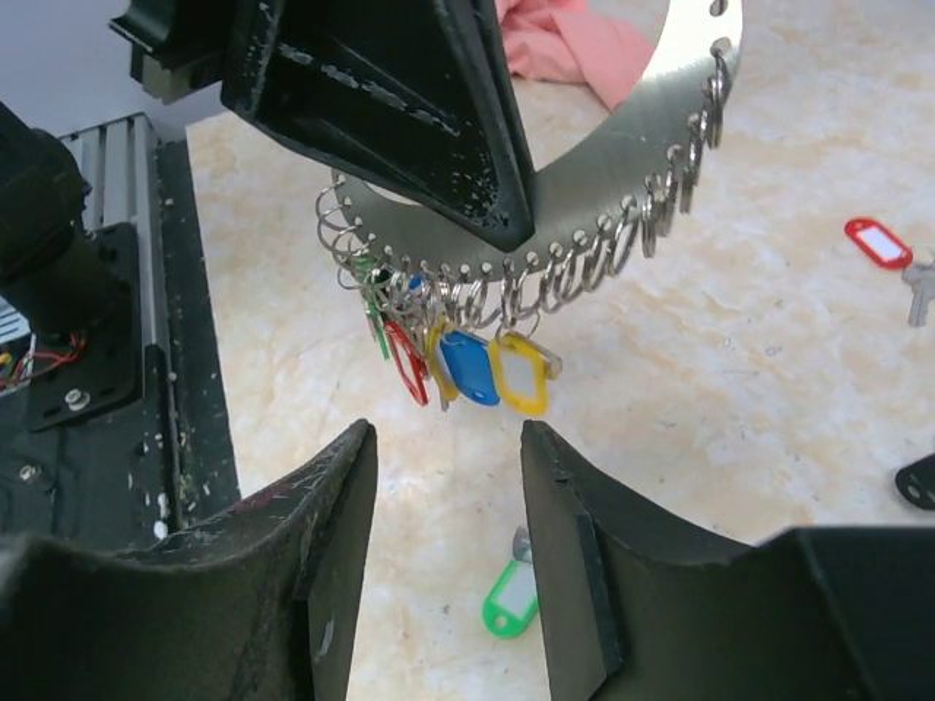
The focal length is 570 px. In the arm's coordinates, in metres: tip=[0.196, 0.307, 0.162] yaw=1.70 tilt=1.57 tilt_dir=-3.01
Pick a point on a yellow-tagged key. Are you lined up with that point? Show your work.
Yellow-tagged key: at (520, 364)
Where the gripper would land if lowered vertically: (495, 603)
Gap right in the image ≈ 0.019 m
Gap up in the image ≈ 0.048 m
Image right, in the arm's axes = (cos(yaw), sin(yaw)) = (cos(1.70), sin(1.70)) = (-0.129, 0.992)
Image up, in the arm's axes = (-sin(yaw), cos(yaw)) = (-0.992, -0.129)
Move = gap right · image right + gap up · image up = 0.019 · (-0.129, 0.992) + 0.048 · (-0.992, -0.129) = (-0.050, 0.013) m
Target = tip + move = (0.196, 0.307) + (-0.050, 0.013) = (0.146, 0.320) m
Distance to move = √((-0.050)² + 0.013²) = 0.052 m
Lined up (within 0.02 m)? 0.052 ≥ 0.02, so no
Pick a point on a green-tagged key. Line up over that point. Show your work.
Green-tagged key: at (512, 605)
Where the gripper would land if lowered vertically: (495, 603)
Gap right in the image ≈ 0.008 m
Gap up in the image ≈ -0.001 m
Image right, in the arm's axes = (cos(yaw), sin(yaw)) = (cos(1.70), sin(1.70)) = (-0.129, 0.992)
Image up, in the arm's axes = (-sin(yaw), cos(yaw)) = (-0.992, -0.129)
Move = gap right · image right + gap up · image up = 0.008 · (-0.129, 0.992) + (-0.001) · (-0.992, -0.129) = (0.000, 0.008) m
Target = tip + move = (0.196, 0.307) + (0.000, 0.008) = (0.196, 0.315) m
Distance to move = √(0.000² + 0.008²) = 0.008 m
Lined up already (within 0.02 m)? 0.008 < 0.02, so yes
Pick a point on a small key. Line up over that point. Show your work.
Small key: at (916, 276)
Where the gripper would land if lowered vertically: (495, 603)
Gap right in the image ≈ 0.265 m
Gap up in the image ≈ 0.176 m
Image right, in the arm's axes = (cos(yaw), sin(yaw)) = (cos(1.70), sin(1.70)) = (-0.129, 0.992)
Image up, in the arm's axes = (-sin(yaw), cos(yaw)) = (-0.992, -0.129)
Move = gap right · image right + gap up · image up = 0.265 · (-0.129, 0.992) + 0.176 · (-0.992, -0.129) = (-0.209, 0.240) m
Target = tip + move = (0.196, 0.307) + (-0.209, 0.240) = (-0.013, 0.547) m
Distance to move = √((-0.209)² + 0.240²) = 0.318 m
Lined up already (within 0.02 m)? 0.318 ≥ 0.02, so no
